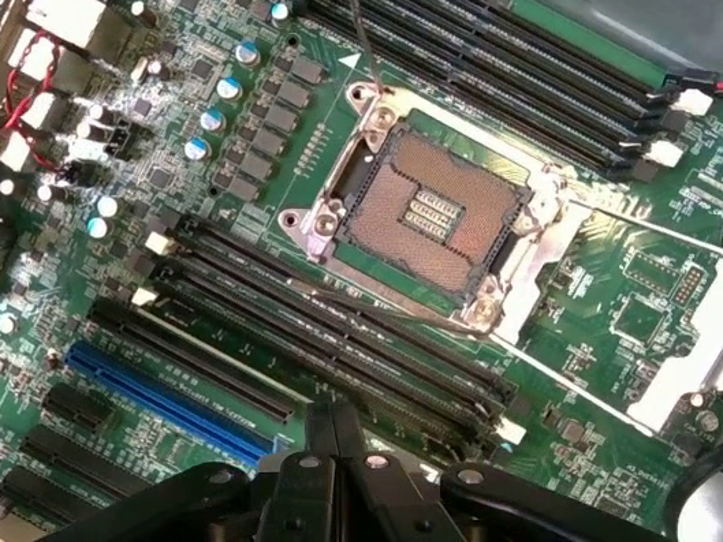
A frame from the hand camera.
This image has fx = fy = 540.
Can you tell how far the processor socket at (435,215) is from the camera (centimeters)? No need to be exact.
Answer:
around 21 cm
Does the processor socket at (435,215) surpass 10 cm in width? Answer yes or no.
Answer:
no
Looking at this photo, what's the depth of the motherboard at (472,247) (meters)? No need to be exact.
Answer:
around 0.21 m
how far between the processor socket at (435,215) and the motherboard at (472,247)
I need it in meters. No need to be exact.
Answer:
around 0.02 m
